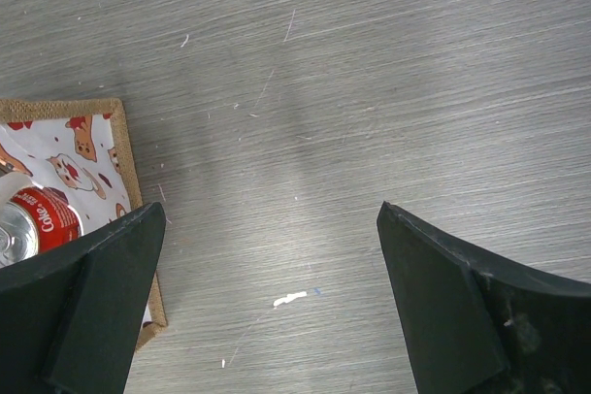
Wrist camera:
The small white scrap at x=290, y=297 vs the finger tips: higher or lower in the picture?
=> lower
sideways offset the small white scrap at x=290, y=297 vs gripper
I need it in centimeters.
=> 1.6 centimeters right
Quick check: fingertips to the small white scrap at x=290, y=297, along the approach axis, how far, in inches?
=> 1.9 inches
